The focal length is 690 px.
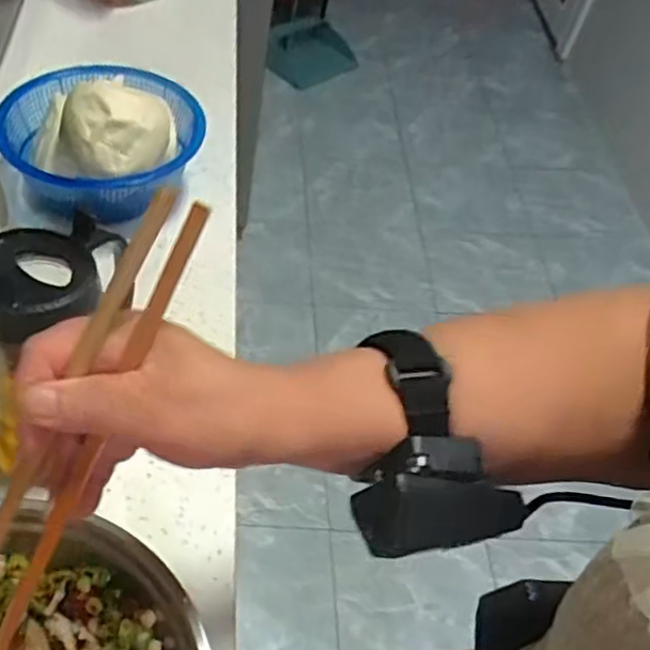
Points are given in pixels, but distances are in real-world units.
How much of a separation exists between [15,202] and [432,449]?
498 millimetres

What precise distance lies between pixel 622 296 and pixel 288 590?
3.155 ft

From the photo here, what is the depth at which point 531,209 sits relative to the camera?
207.0 cm

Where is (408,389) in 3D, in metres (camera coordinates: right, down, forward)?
(0.033, 0.031, 0.310)

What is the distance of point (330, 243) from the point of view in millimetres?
1830

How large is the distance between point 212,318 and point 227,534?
0.655ft

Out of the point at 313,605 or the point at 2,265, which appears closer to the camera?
the point at 2,265

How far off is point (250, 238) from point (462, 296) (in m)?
0.542

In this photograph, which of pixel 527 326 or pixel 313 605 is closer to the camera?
pixel 527 326

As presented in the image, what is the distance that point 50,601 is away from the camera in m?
0.358

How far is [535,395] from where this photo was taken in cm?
31.8

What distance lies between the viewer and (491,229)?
6.580 feet

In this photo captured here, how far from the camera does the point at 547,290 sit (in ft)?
6.280

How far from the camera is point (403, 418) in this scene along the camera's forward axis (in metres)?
0.300

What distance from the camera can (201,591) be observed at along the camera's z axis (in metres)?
0.416

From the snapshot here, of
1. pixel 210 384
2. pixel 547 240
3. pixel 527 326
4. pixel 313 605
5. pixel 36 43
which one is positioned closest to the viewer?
pixel 210 384

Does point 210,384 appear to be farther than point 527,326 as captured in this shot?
No

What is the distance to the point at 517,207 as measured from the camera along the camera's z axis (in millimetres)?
2070

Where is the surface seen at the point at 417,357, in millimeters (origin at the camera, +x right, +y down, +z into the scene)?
(37, 17, 318)

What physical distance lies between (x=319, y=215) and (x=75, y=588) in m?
1.564

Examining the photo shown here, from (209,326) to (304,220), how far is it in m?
1.316

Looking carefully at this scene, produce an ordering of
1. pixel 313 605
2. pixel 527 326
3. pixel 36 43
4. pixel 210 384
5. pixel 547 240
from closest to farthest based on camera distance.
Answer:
pixel 210 384 < pixel 527 326 < pixel 36 43 < pixel 313 605 < pixel 547 240

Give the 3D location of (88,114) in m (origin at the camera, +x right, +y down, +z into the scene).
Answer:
(-0.187, -0.158, 0.551)
